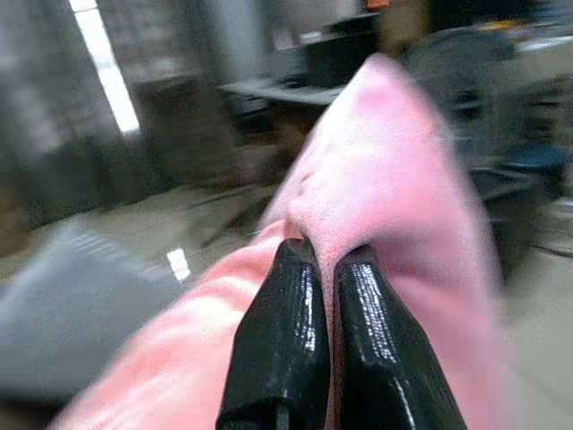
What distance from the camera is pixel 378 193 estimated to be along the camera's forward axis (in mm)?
99

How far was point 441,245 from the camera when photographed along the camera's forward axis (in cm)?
10.8

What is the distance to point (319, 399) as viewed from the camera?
0.062 meters

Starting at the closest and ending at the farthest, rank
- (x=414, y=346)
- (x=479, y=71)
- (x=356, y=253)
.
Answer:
(x=414, y=346) < (x=356, y=253) < (x=479, y=71)

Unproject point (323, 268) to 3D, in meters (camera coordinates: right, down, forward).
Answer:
(0.007, 0.011, 0.078)

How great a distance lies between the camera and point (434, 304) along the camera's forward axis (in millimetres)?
104

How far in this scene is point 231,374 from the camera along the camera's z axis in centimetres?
6.0

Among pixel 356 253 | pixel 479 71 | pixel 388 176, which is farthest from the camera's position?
pixel 479 71

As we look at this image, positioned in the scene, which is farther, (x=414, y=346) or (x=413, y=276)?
(x=413, y=276)

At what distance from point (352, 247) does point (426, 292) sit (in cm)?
3.4

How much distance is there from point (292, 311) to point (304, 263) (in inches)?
0.50

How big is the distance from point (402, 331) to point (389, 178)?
0.177ft

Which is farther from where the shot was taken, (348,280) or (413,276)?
(413,276)

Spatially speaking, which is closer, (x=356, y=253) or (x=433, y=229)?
(x=356, y=253)

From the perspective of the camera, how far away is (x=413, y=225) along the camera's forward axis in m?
0.101

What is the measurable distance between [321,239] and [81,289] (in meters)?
0.560

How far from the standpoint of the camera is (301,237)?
0.089m

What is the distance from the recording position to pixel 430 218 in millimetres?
107

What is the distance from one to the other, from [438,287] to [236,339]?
6.6cm

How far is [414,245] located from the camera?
0.331ft

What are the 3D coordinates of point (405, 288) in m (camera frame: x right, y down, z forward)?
(0.031, 0.020, 0.099)

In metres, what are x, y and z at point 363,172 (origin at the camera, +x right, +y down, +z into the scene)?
(0.021, -0.012, 0.106)
